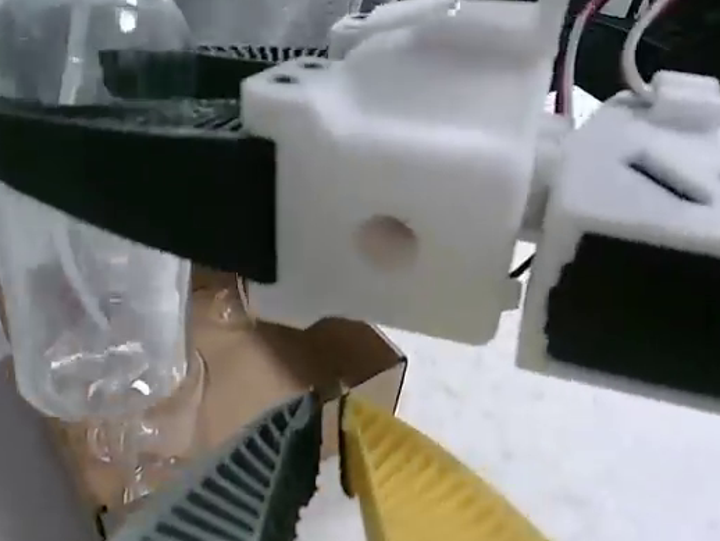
Measured from the camera, the closer of the box at (260, 370) and the spot at (670, 392) is the spot at (670, 392).
From where the picture was taken, the spot at (640, 405) is about 35 centimetres away.
The spot at (100, 64) lies at roughly 12 centimetres from the camera.
The spot at (38, 27) lies at roughly 12 centimetres from the camera.
Relative to the camera, the spot at (503, 209) sits at a depth of 9 centimetres.
The scene depth at the spot at (506, 171) is 9 centimetres.
